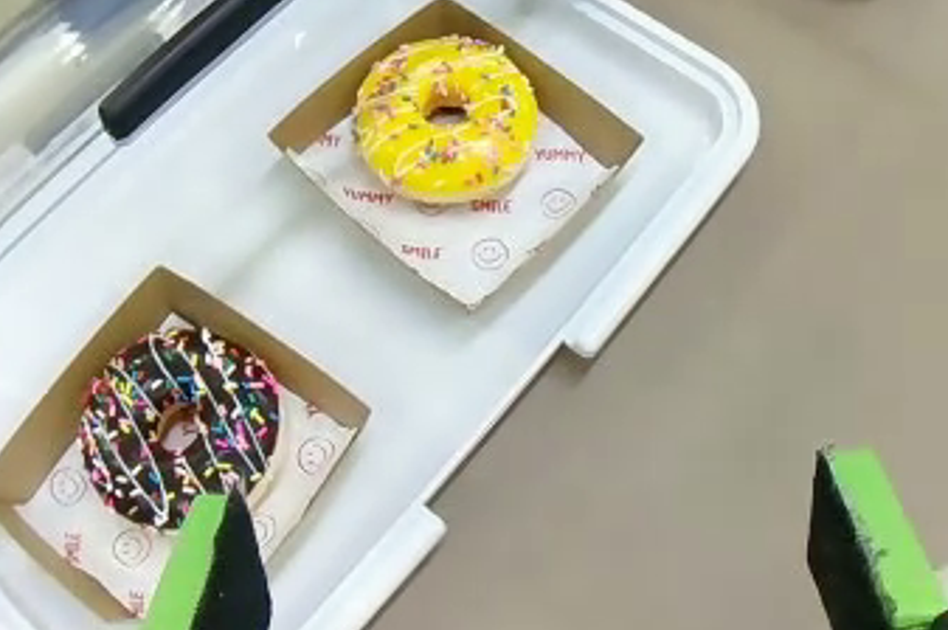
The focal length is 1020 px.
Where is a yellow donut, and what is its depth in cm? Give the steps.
Pixel: (445, 111)
Endpoints: (355, 120), (535, 120)
Size in pixels = 535 − 355 = 180 px
Real size ≈ 9.0 cm
Depth = focal length × real size / size in pixels = 1020 × 9.0 / 180 = 51.0 cm
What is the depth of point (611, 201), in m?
0.510
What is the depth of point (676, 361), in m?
0.482
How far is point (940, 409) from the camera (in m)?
0.468
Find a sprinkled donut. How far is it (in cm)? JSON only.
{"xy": [181, 409], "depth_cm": 42.2}
